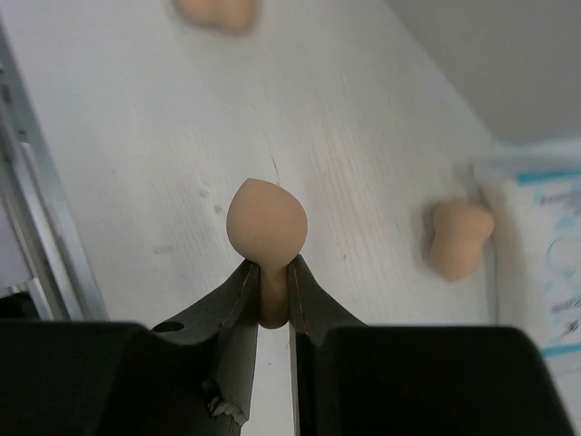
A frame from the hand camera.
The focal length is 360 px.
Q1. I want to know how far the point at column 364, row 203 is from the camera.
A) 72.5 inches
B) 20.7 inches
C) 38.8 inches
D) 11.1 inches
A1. D)

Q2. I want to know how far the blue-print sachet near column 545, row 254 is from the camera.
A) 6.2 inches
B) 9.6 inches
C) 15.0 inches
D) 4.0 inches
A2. B)

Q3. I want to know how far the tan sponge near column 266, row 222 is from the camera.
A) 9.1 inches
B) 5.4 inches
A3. B)

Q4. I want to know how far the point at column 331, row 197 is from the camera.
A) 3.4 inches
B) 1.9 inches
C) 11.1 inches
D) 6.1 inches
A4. C)

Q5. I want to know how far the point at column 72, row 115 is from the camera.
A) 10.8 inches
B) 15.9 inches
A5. A)

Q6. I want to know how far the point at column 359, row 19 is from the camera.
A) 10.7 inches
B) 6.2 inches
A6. A)

